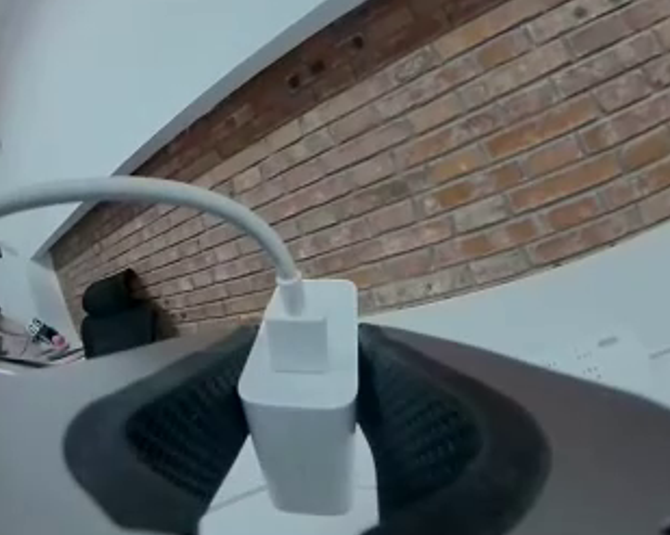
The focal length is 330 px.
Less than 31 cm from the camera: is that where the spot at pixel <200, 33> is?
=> no
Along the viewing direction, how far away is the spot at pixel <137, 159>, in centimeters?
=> 96.6
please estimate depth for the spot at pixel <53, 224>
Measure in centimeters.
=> 142.8
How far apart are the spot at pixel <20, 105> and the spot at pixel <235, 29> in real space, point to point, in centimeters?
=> 192.5
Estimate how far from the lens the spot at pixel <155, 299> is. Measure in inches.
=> 52.8
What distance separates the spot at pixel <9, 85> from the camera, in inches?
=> 55.2
